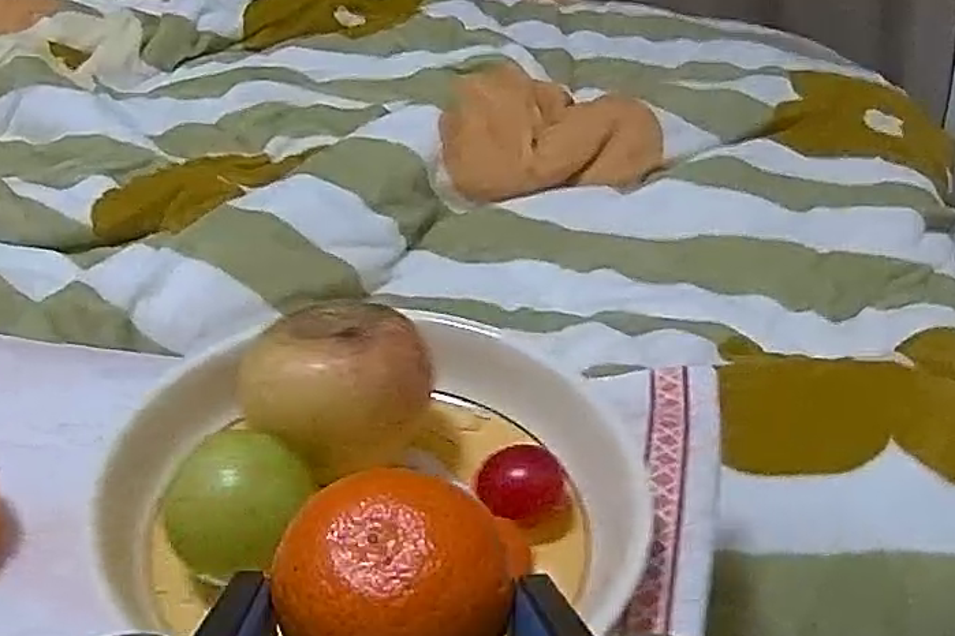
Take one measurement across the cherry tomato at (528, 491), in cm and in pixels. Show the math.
Physical size ~ 3.1 cm
Opposite edges: (495, 453), (551, 517)
Size in pixels = sqrt((551 - 495)**2 + (517 - 453)**2) = 85 px
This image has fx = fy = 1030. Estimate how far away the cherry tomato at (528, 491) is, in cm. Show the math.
Distance = focal length * physical size / size in pixels = 1030 * 3.1 / 85 = 37.6 cm
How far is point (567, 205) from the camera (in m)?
0.910
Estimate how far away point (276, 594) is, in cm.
13.7
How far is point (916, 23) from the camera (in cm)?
119.1
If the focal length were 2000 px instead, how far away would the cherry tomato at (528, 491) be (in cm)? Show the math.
Distance = focal length * physical size / size in pixels = 2000 * 3.1 / 85 = 72.9 cm
